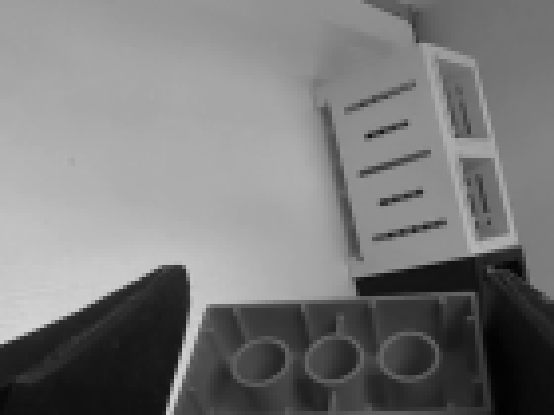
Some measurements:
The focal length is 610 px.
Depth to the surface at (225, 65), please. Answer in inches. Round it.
About 20 in.
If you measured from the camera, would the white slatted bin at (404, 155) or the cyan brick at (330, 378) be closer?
The cyan brick.
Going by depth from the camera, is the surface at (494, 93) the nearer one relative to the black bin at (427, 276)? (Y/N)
N.
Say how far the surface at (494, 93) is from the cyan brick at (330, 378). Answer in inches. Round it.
About 28 in.
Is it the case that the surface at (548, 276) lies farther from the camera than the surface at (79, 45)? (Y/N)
Y.
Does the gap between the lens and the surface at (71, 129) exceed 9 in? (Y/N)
Y.
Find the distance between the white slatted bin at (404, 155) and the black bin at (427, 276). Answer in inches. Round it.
About 4 in.
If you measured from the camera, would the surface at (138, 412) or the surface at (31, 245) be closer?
The surface at (138, 412).
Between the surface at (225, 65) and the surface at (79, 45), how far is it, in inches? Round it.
About 5 in.
